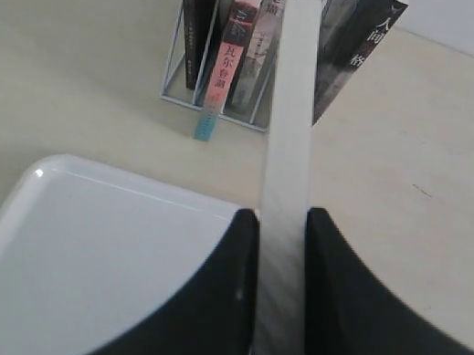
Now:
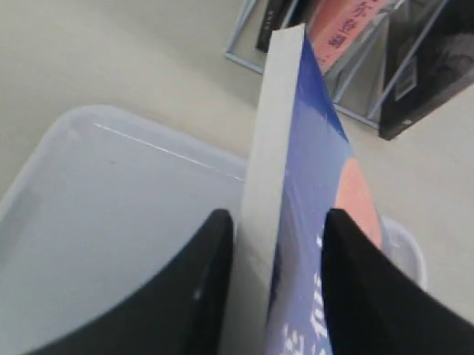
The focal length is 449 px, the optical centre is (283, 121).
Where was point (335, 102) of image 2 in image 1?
[251, 123]
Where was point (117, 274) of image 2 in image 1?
[80, 268]
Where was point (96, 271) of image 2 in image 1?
[64, 268]
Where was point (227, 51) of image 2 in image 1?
[163, 94]
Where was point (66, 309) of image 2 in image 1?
[44, 295]
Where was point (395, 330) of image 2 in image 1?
on the gripper
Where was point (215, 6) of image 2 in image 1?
[152, 58]
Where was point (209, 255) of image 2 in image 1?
on the gripper
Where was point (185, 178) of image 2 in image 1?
[129, 195]
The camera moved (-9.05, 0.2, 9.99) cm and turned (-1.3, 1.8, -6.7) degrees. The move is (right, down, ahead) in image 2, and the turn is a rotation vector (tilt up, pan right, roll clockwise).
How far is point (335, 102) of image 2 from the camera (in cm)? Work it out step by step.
In image 1: (251, 123)
Lens distortion: small
Corrected for the turn = (251, 123) rotated by (1.3, -1.8, 6.7) degrees = (237, 108)
Disparity in x = 237 - 335 = -98 px
Pixels from centre = 237 - 283 = -46 px
Depth = (focal length · move right - pixels from centre · move ahead) / disparity = (449 · (-9.05) - (-46) · 9.99) / (-98) = (-4063.45 - (-459.54)) / (-98) = -3603.91 / (-98) = 36.8 cm
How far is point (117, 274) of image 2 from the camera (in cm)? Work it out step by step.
In image 1: (80, 268)
Lens distortion: small
Corrected for the turn = (80, 268) rotated by (1.3, -1.8, 6.7) degrees = (49, 233)
Disparity in x = 49 - 117 = -68 px
Pixels from centre = 49 - 283 = -234 px
Depth = (focal length · move right - pixels from centre · move ahead) / disparity = (449 · (-9.05) - (-234) · 9.99) / (-68) = (-4063.45 - (-2337.66)) / (-68) = -1725.79 / (-68) = 25.4 cm
